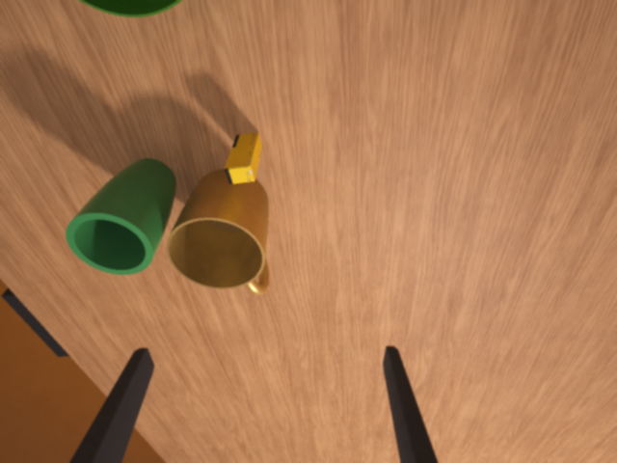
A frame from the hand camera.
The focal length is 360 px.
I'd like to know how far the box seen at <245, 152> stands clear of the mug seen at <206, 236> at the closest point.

0.017 meters.

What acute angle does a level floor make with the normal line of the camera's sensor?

51 deg.

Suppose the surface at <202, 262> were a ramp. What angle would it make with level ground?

89 deg.

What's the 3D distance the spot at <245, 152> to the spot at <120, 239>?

0.118 meters.

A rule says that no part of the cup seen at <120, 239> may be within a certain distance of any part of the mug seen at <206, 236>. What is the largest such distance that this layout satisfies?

0.005 meters.

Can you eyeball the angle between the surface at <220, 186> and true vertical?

3 deg.

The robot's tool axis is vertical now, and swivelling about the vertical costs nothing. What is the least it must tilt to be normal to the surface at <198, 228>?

86 deg.

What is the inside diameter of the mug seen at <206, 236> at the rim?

0.068 meters.

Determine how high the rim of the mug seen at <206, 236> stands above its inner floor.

0.067 meters.

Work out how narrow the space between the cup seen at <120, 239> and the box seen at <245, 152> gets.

0.055 meters.

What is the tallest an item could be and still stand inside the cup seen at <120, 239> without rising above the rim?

0.082 meters.

